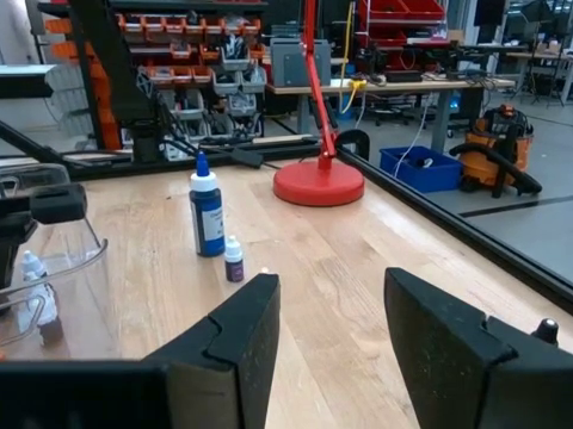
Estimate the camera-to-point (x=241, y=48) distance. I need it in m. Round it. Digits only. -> 2.2
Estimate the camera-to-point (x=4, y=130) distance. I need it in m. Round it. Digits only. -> 0.6
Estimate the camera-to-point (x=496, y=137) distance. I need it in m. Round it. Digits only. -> 2.6
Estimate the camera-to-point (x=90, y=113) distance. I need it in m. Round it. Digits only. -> 2.4
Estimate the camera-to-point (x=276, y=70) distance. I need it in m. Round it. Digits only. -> 2.3
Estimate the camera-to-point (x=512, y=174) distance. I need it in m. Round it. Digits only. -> 2.6
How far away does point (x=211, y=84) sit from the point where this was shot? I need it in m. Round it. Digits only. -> 2.3
